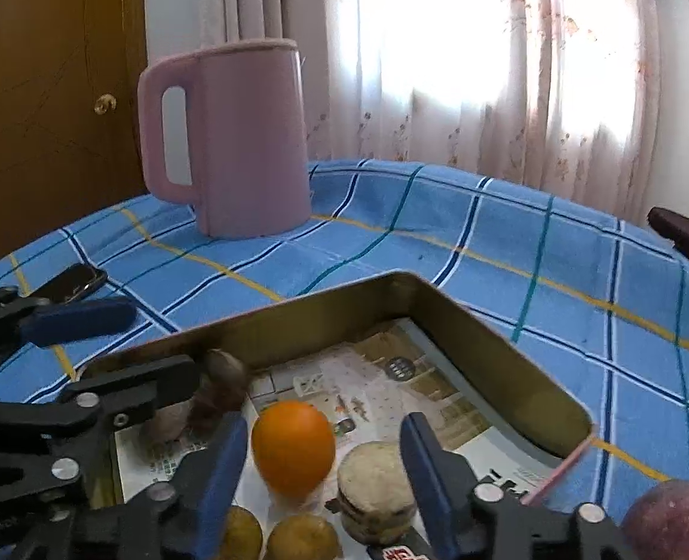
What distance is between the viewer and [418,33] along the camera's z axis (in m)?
0.932

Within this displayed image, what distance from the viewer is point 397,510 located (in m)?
0.108

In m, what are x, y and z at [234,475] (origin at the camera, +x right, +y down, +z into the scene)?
(-0.030, 0.054, 0.088)

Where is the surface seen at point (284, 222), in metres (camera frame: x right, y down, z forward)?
(-0.064, -0.063, 0.395)

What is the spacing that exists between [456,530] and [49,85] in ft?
3.651

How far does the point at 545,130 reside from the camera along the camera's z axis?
4.022 ft

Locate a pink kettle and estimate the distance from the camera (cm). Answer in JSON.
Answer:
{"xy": [228, 137], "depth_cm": 33.9}

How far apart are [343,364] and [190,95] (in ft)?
1.007

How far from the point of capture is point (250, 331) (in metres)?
0.187

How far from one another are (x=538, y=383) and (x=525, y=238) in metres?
0.213

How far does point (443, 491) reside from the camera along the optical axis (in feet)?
0.240

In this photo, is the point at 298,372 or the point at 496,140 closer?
the point at 298,372

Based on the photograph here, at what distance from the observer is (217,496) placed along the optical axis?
73 millimetres

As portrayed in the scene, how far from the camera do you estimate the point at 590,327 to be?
0.244 metres

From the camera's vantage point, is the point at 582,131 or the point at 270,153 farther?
the point at 582,131

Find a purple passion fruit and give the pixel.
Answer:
(667,530)

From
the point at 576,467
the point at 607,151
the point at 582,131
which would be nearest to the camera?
the point at 576,467

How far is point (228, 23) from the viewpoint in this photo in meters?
0.712

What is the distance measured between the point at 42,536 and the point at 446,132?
1271mm

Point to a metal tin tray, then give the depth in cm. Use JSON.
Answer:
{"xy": [509, 355], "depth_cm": 16.2}
